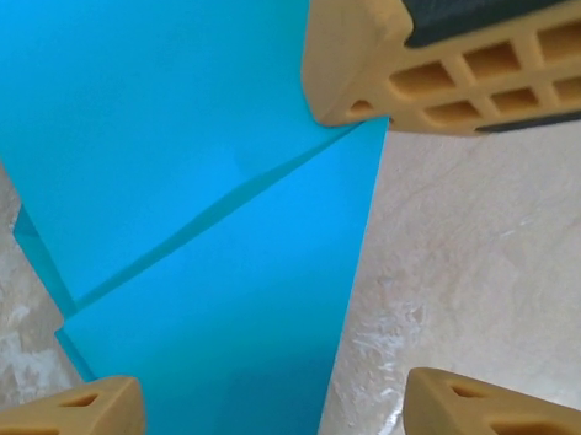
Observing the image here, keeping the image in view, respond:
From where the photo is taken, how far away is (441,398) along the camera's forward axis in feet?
0.25

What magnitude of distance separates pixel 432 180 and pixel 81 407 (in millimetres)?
142

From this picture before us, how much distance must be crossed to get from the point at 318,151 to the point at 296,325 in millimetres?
40

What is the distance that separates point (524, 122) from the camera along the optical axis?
0.10m

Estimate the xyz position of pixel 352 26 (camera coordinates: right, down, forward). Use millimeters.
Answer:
(10, -32, 81)

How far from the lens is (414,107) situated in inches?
3.72

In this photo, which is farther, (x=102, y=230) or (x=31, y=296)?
(x=31, y=296)

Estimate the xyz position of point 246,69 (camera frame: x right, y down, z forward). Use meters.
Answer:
(-0.011, -0.037, 0.119)

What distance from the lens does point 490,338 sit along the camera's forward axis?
0.16 meters

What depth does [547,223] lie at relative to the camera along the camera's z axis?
17.9 cm

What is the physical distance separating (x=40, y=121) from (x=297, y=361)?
3.53 inches

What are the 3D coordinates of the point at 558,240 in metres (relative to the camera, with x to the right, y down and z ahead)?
(0.097, 0.008, 0.177)

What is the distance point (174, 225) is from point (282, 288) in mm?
30

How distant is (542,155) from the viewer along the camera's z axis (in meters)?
0.19

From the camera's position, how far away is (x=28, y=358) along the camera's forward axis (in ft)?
0.46

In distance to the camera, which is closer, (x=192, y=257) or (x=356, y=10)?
(x=356, y=10)

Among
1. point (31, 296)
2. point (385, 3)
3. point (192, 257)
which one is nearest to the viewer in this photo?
point (385, 3)

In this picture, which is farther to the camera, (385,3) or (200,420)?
(200,420)

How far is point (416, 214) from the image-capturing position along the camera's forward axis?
0.568 feet

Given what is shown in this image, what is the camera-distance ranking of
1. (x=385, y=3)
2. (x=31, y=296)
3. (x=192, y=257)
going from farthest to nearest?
1. (x=31, y=296)
2. (x=192, y=257)
3. (x=385, y=3)

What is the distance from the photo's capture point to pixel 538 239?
0.18 m

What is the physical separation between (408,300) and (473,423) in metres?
0.09

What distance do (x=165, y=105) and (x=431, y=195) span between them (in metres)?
0.10
